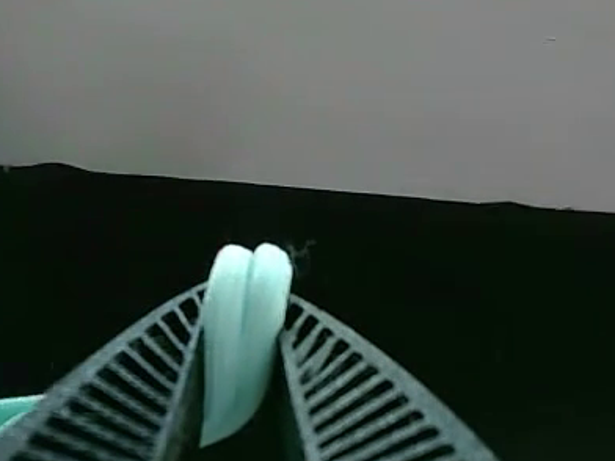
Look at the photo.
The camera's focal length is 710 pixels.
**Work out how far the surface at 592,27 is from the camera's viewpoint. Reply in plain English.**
The depth of the surface at 592,27 is 47.0 cm.

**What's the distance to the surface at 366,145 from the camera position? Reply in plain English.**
From the lens, the surface at 366,145 is about 57.5 cm away.

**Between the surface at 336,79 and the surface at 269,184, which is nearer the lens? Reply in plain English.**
Of the surface at 269,184 and the surface at 336,79, the camera is closer to the surface at 336,79.

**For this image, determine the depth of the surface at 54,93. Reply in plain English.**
The z-distance from the camera to the surface at 54,93 is 59.0 cm.

